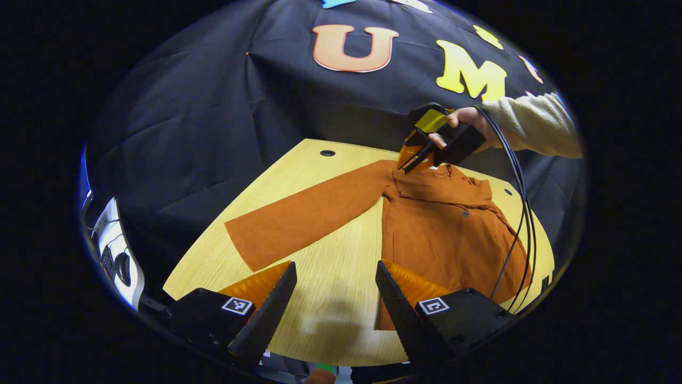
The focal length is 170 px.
I'd like the distance from the camera to the wooden table @ x=330, y=309.
A. 17.3 centimeters
B. 29.2 centimeters
A.
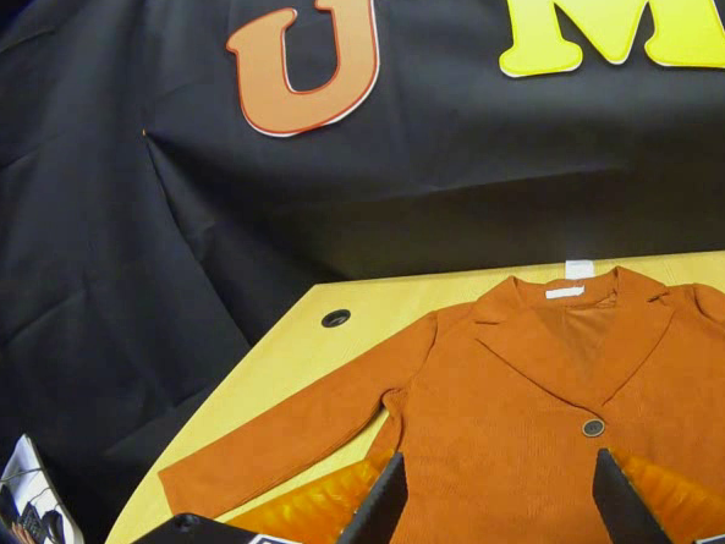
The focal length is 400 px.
I'd like the distance from the camera to the garment @ x=569, y=484.
A. 34.5 centimeters
B. 15.9 centimeters
C. 10.9 centimeters
D. 23.4 centimeters
D.
